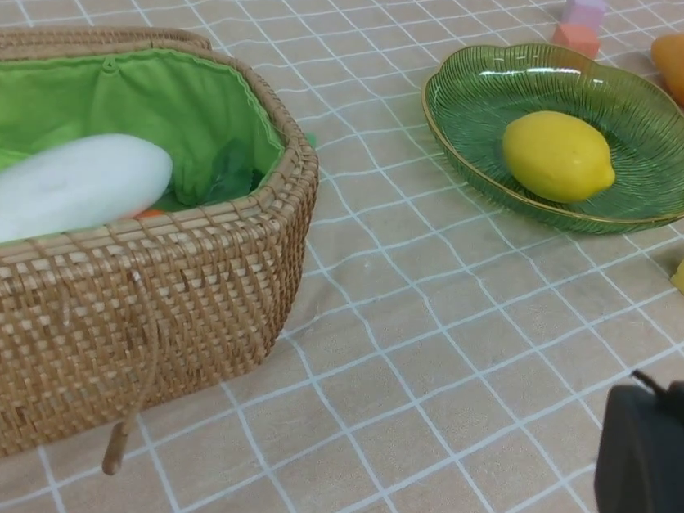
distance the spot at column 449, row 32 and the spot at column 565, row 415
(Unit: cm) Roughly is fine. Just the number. 51
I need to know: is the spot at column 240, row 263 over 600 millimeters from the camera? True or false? false
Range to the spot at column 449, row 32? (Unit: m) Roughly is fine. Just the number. 0.83
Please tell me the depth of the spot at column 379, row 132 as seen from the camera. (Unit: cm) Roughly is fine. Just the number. 66
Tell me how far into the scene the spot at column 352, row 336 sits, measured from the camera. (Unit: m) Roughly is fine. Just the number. 0.48
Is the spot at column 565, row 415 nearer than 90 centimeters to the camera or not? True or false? true
